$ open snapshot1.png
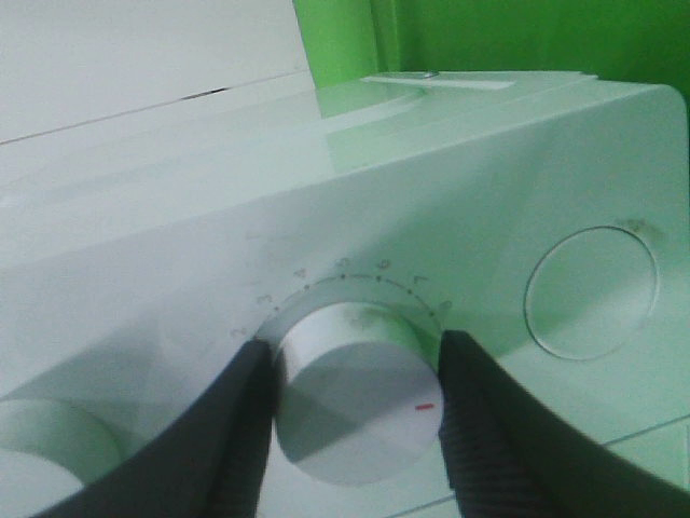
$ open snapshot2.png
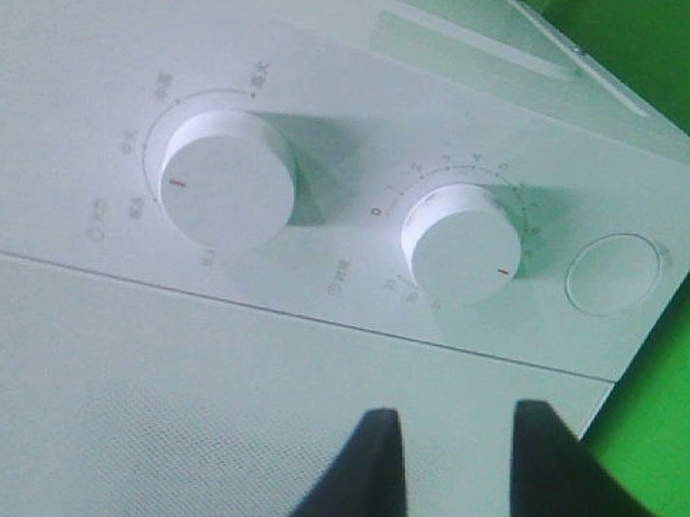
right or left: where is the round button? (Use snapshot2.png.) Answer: Right.
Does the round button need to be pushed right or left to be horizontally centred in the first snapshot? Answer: Left.
